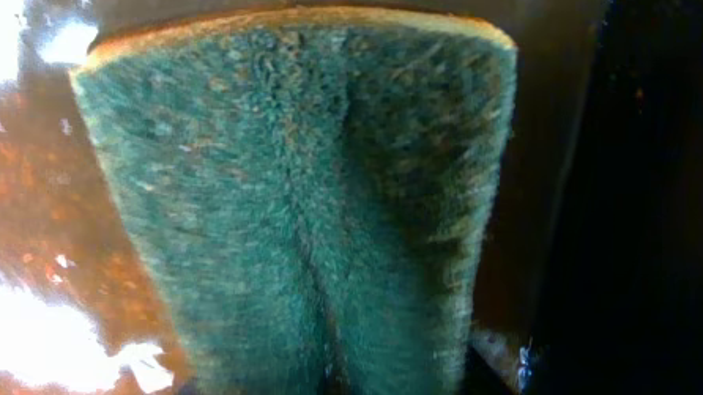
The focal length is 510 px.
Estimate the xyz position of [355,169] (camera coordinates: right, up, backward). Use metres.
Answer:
(0.001, 0.004, -0.073)

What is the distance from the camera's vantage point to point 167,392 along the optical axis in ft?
0.317

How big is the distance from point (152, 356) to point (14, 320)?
2.3 centimetres

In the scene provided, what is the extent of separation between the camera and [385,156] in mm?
72

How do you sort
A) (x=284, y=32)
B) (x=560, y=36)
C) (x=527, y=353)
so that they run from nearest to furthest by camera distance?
(x=284, y=32), (x=560, y=36), (x=527, y=353)

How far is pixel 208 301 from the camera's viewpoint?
77 mm

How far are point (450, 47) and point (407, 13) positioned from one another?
0.011 m

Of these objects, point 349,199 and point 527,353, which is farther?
point 527,353

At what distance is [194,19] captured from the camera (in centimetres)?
7.2

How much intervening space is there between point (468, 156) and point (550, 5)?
0.115 feet

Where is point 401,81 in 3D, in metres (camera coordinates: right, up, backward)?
(0.007, 0.016, -0.069)

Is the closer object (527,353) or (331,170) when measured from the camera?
(331,170)

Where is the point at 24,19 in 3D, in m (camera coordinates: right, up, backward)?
(-0.048, 0.026, -0.073)

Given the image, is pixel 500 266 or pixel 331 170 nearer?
pixel 331 170

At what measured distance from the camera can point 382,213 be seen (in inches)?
2.96

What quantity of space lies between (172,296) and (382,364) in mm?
34

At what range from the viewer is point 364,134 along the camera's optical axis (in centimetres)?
7.1

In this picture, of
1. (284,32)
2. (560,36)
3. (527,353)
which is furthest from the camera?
(527,353)

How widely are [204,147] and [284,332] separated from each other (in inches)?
1.23

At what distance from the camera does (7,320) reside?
0.087 metres

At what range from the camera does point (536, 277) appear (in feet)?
0.343

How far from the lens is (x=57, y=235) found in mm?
84
